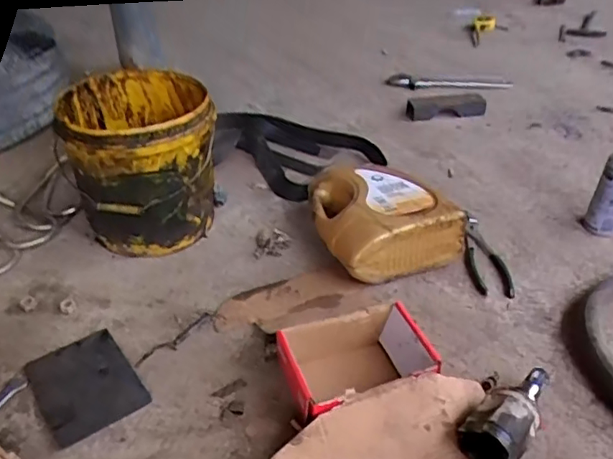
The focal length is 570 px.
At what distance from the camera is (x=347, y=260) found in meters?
0.944

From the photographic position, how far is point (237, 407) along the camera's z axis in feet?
2.503

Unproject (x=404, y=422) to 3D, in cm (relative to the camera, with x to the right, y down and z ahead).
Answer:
(12.2, 24.0, 71.3)

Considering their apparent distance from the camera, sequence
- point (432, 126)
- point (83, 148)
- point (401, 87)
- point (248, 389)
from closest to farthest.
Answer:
1. point (248, 389)
2. point (83, 148)
3. point (432, 126)
4. point (401, 87)

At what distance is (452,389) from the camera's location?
0.742m

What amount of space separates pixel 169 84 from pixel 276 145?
0.333m

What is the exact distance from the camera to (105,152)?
87.1cm

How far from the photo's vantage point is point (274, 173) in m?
1.235

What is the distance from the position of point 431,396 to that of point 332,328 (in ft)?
0.525

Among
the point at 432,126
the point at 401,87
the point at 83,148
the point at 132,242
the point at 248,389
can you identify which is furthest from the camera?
the point at 401,87

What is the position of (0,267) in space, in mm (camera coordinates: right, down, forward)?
(-525, 65, 984)

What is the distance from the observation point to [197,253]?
1.028 metres

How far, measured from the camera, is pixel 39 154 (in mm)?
1267

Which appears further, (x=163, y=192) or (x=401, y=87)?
(x=401, y=87)

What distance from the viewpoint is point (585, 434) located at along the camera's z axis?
2.400 feet

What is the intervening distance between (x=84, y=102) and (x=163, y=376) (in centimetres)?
51.7

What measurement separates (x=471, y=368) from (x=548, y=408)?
0.109 m

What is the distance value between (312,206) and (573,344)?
482 mm

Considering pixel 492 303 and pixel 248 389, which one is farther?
pixel 492 303

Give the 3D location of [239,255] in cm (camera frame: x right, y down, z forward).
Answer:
(-11.9, 4.7, 101.9)

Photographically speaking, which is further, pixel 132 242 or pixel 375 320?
pixel 132 242

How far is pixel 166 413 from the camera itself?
76.5 centimetres

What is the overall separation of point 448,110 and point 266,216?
0.558 m
